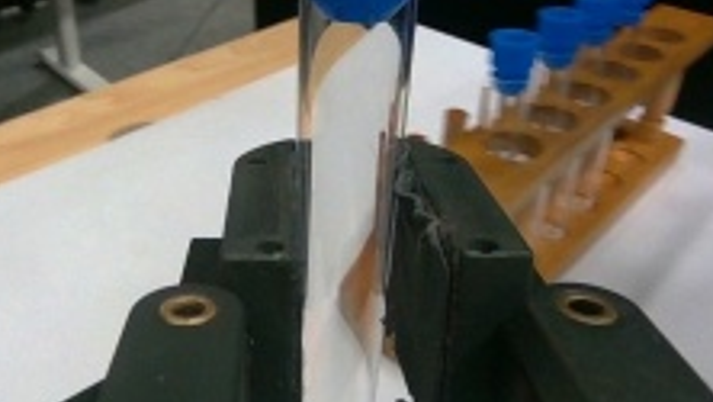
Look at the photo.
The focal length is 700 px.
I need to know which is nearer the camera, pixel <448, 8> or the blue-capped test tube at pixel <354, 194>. I'd say the blue-capped test tube at pixel <354, 194>.
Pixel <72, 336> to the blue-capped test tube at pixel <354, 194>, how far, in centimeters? roughly 23.9 centimeters
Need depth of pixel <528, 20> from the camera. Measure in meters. Pixel <528, 20> sits about 1.130 meters away.
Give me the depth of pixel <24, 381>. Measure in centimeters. Depth: 25.9 centimeters.
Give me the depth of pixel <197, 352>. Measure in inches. 2.6 inches.
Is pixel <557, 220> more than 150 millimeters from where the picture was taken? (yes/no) Yes
